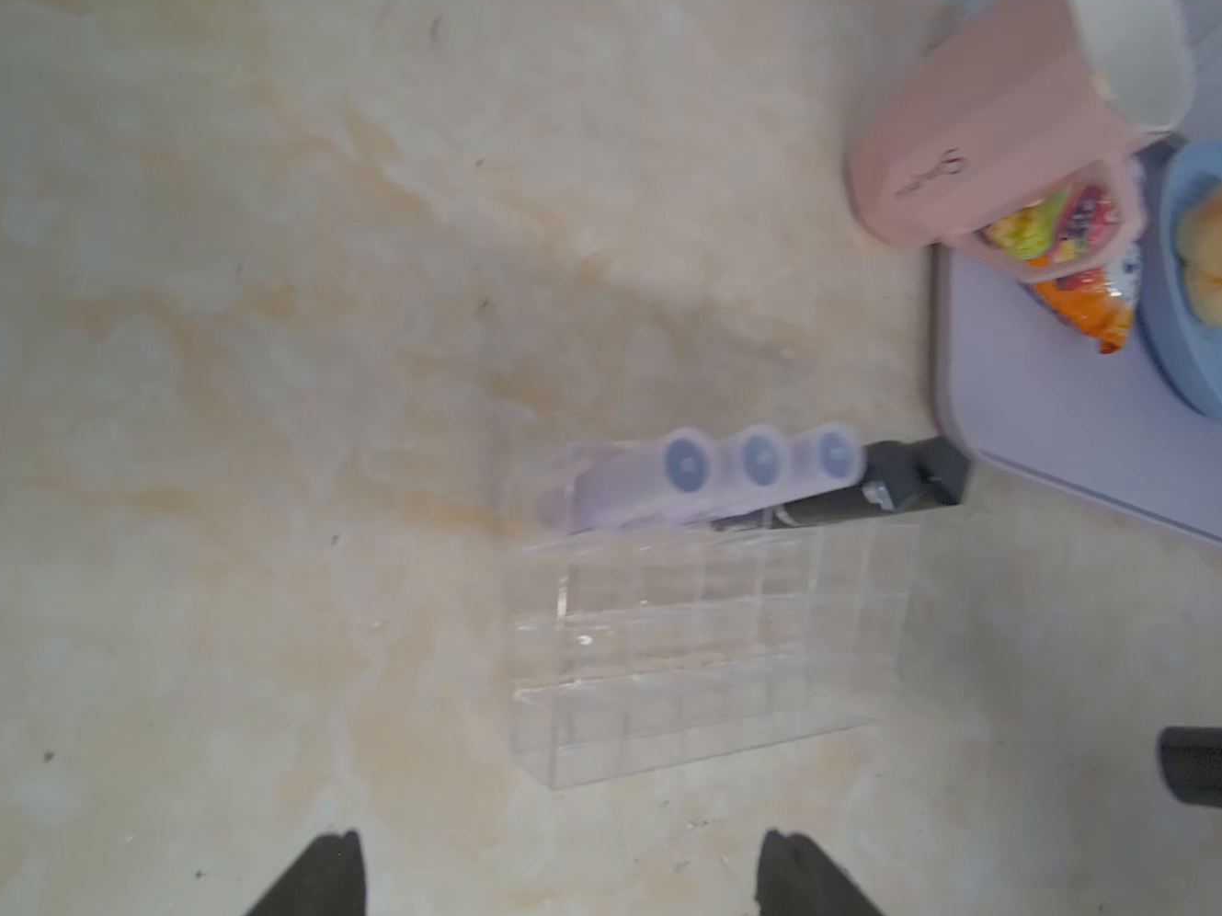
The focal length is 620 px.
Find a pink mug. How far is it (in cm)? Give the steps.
Location: (1052, 87)
Edge pixels: (958, 31), (1138, 235)
Size in the image = sqrt((1138 - 958)^2 + (235 - 31)^2) = 272 px
True size: about 10.5 cm
Depth = focal length * true size / size in the image = 620 * 10.5 / 272 = 23.9 cm
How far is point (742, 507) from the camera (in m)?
0.160
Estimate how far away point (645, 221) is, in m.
0.274
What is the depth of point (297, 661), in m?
0.200
